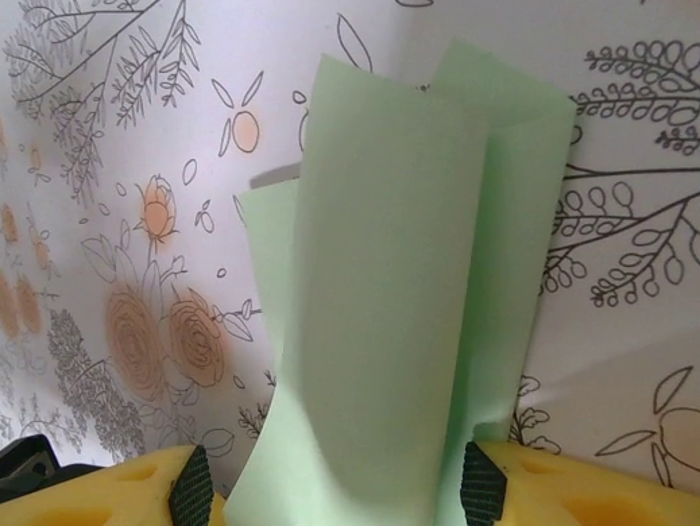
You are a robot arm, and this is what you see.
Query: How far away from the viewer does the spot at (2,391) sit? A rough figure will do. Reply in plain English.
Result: The spot at (2,391) is at a depth of 32 cm.
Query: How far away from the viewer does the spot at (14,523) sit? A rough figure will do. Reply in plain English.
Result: The spot at (14,523) is at a depth of 6 cm.
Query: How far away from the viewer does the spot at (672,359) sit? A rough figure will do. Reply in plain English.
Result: The spot at (672,359) is at a depth of 7 cm.
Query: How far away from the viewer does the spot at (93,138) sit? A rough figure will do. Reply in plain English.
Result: The spot at (93,138) is at a depth of 17 cm.
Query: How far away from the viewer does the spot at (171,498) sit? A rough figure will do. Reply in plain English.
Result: The spot at (171,498) is at a depth of 7 cm.
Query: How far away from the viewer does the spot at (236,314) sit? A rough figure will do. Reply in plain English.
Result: The spot at (236,314) is at a depth of 13 cm.
